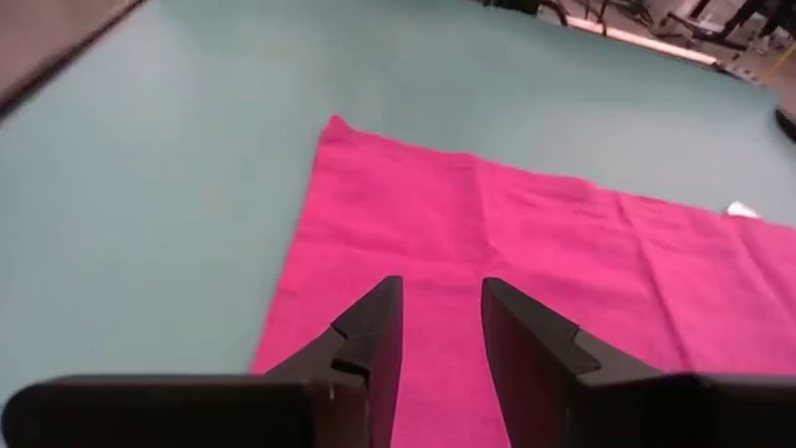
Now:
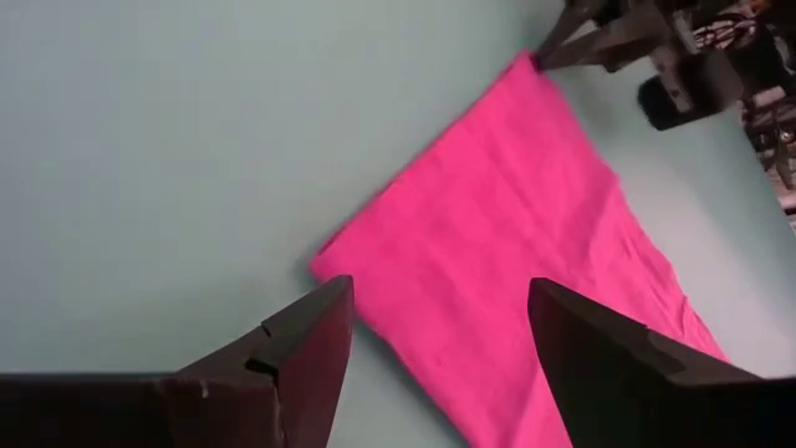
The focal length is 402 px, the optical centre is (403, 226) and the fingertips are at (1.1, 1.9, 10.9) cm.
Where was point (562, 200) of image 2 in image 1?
[436, 217]
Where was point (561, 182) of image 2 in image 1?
[424, 203]
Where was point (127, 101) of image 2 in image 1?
out of view
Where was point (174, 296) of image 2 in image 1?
out of view
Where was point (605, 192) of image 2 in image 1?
[473, 175]
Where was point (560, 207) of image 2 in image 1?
[437, 224]
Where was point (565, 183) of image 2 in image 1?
[428, 201]
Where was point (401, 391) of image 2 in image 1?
out of view
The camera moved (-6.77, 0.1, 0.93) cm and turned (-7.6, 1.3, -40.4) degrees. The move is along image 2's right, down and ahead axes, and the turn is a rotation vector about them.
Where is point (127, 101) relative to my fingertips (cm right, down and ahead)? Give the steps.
In image 1: out of view, so can't triangulate
Depth ≈ 11.9 cm
Right of the camera = (x - centre x) × depth / focal length = (127 - 403) × 11.9 / 402 = -8.2 cm
Down from the camera = (y - centre y) × depth / focal length = (101 - 226) × 11.9 / 402 = -3.7 cm
Offset = (right, down, depth) - fingertips = (-8.2, -3.7, 11.9) - (1.1, 1.9, 10.9) = (-9.3, -5.6, 1.0) cm
Between the fingers? no
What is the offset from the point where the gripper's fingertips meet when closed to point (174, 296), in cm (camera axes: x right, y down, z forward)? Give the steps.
In image 1: out of view, so can't triangulate
Depth ≈ 11.3 cm
Right of the camera = (x - centre x) × depth / focal length = (174 - 403) × 11.3 / 402 = -6.4 cm
Down from the camera = (y - centre y) × depth / focal length = (296 - 226) × 11.3 / 402 = 2.0 cm
Offset = (right, down, depth) - fingertips = (-6.4, 2.0, 11.3) - (1.1, 1.9, 10.9) = (-7.5, 0.1, 0.4) cm
Between the fingers? no
